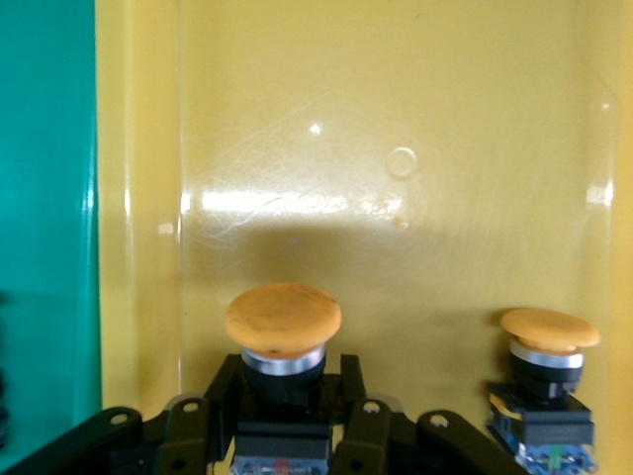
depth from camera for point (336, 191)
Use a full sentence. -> From the viewpoint of this photo, point (336, 191) is 0.187 m away.
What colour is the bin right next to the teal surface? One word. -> Yellow
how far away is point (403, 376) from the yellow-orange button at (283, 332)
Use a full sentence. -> Point (403, 376) lies at a distance from the yellow-orange button at (283, 332) of about 0.099 m.
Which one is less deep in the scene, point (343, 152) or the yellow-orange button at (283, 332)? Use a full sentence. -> Weighing point (343, 152) against the yellow-orange button at (283, 332) for camera distance, the nearer is the yellow-orange button at (283, 332).
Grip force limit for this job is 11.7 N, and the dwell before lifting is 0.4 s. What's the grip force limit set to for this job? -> The grip force limit is 11.7 N.
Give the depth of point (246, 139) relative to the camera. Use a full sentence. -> Point (246, 139) appears at a camera distance of 0.184 m.
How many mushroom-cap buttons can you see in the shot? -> There are two mushroom-cap buttons in view.
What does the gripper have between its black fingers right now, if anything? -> a mushroom-style push button
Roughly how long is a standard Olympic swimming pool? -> 50 metres
